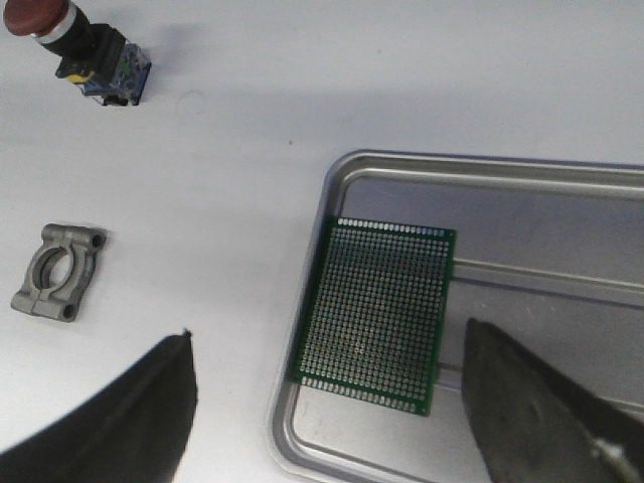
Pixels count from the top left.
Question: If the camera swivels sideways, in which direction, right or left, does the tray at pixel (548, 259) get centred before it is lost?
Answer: right

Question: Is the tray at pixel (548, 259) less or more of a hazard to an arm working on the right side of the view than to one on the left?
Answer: more

